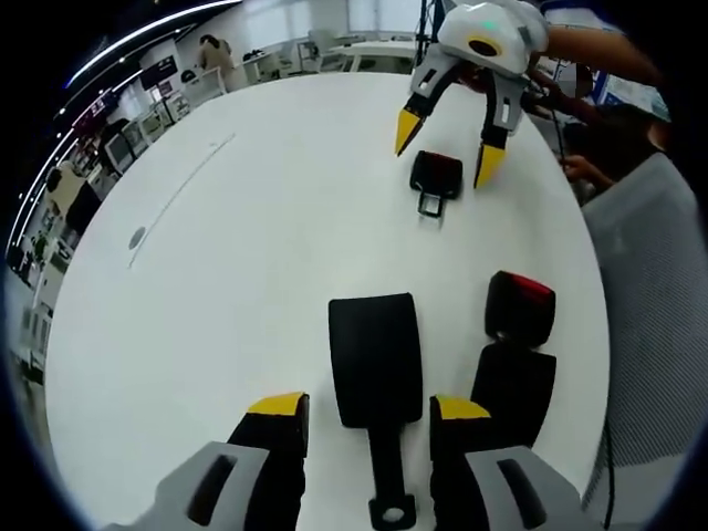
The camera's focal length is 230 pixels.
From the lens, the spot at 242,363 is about 15.1 cm away.
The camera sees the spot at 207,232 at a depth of 20.9 cm.
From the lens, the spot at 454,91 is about 38.2 cm away.
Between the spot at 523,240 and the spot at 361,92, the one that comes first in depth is the spot at 523,240.
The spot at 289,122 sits 31.1 cm from the camera.
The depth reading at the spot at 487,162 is 17.8 cm.
